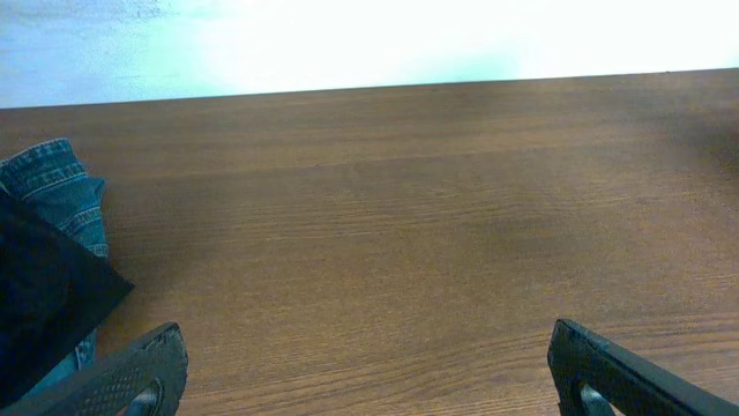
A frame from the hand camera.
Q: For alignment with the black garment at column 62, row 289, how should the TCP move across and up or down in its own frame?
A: 0.222 m to the left, 0.098 m down
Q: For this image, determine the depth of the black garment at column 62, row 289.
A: 0.269 m
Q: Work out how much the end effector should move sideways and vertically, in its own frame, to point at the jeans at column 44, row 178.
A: 0.313 m to the left, 0.058 m down
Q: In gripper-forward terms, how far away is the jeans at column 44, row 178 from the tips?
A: 0.261 m
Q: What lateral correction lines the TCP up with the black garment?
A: 0.222 m to the left
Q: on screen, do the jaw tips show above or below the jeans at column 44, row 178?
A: below
